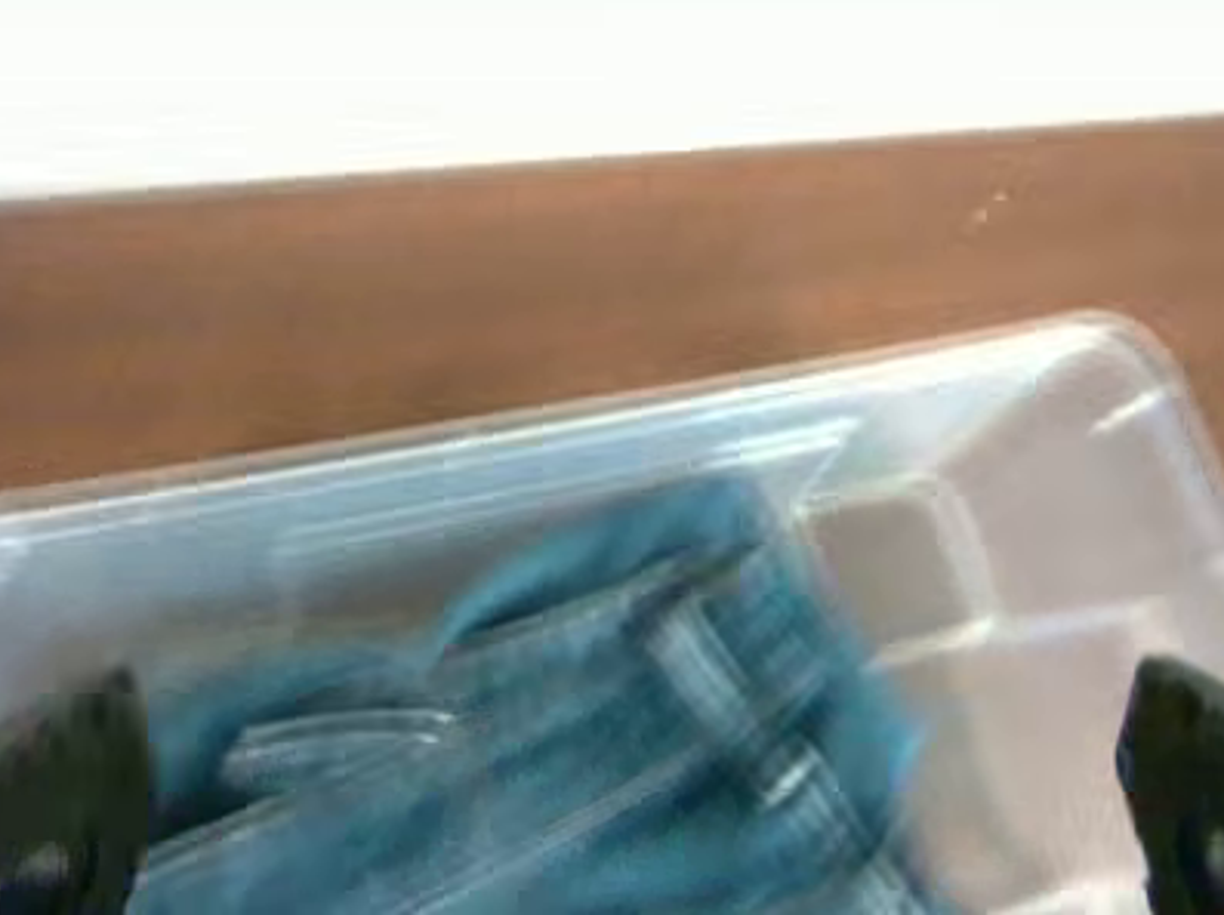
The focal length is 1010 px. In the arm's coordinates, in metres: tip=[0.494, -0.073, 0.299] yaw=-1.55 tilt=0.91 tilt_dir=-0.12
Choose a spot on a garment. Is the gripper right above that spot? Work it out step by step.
Garment: at (624, 747)
Spot straight below the gripper: (508, 793)
Offset right in the picture ≈ 0.032 m
Offset up in the picture ≈ 0.012 m
Picture right, in the arm's axes = (cos(yaw), sin(yaw)) = (cos(-1.55), sin(-1.55)) = (0.021, -1.000)
Picture up, in the arm's axes = (-sin(yaw), cos(yaw)) = (1.000, 0.021)
Move = offset right × picture right + offset up × picture up = 0.032 × (0.021, -1.000) + 0.012 × (1.000, 0.021) = (0.013, -0.032) m
Goal = tip + move = (0.494, -0.073) + (0.013, -0.032) = (0.507, -0.105) m
Distance to move = √(0.013² + (-0.032)²) = 0.035 m
Lined up (within 0.02 m)? 0.035 ≥ 0.02, so no
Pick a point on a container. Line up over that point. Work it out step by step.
Container: at (988, 469)
Spot straight below the gripper: (508, 793)
Offset right in the picture ≈ 0.205 m
Offset up in the picture ≈ 0.136 m
Picture right, in the arm's axes = (cos(yaw), sin(yaw)) = (cos(-1.55), sin(-1.55)) = (0.021, -1.000)
Picture up, in the arm's axes = (-sin(yaw), cos(yaw)) = (1.000, 0.021)
Move = offset right × picture right + offset up × picture up = 0.205 × (0.021, -1.000) + 0.136 × (1.000, 0.021) = (0.140, -0.202) m
Goal = tip + move = (0.494, -0.073) + (0.140, -0.202) = (0.634, -0.275) m
Distance to move = √(0.140² + (-0.202)²) = 0.246 m
Lined up before moving (within 0.02 m)? 0.246 ≥ 0.02, so no
